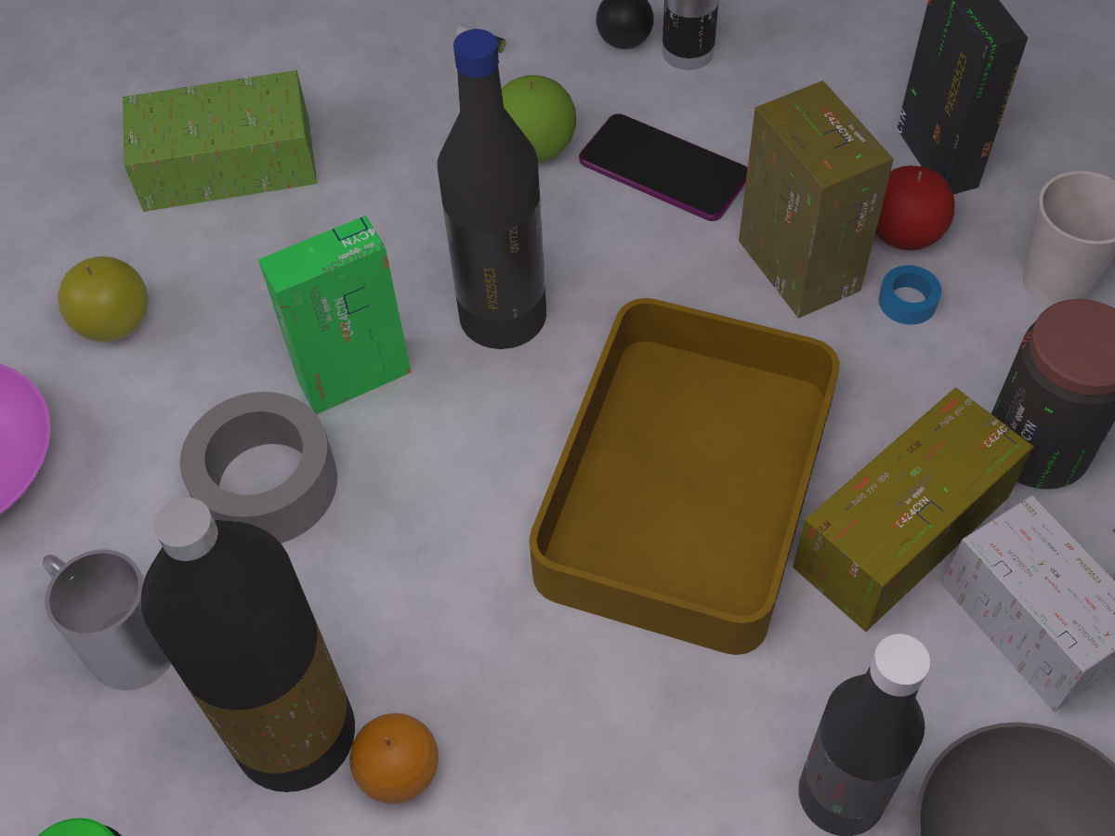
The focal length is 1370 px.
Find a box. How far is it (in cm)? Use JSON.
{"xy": [337, 313], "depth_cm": 104.9}
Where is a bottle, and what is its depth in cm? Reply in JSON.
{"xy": [491, 206], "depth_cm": 101.6}
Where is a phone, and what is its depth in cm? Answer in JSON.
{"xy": [664, 166], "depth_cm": 126.4}
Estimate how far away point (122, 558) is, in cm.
96.0
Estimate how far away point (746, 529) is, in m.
1.059
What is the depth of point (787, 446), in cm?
110.0
